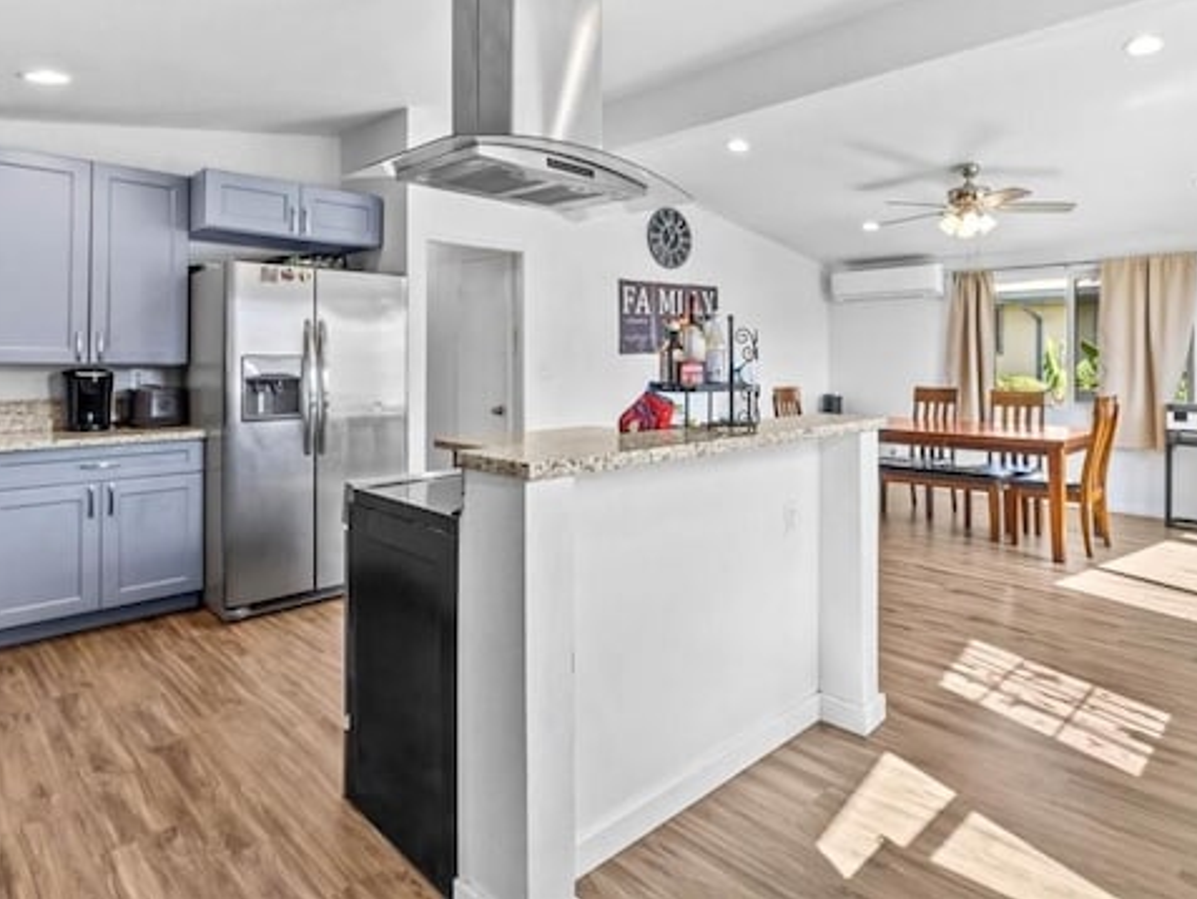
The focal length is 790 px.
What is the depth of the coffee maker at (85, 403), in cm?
375.8
